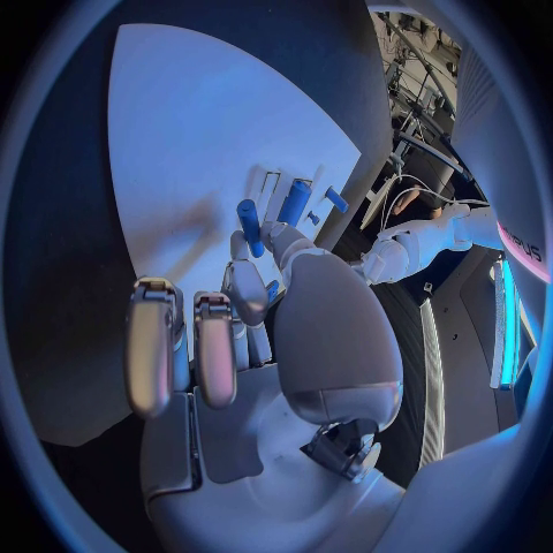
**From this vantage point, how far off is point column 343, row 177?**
Looks like 278 mm.

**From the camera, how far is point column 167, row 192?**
Point column 167, row 192 sits about 86 mm away.

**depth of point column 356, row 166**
299 mm.

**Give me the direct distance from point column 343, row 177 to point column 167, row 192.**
Around 312 mm, point to point.

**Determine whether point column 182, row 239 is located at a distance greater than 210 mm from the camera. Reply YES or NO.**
NO

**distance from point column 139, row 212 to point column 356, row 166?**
About 398 mm.

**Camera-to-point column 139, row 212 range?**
Estimated at 78 mm.

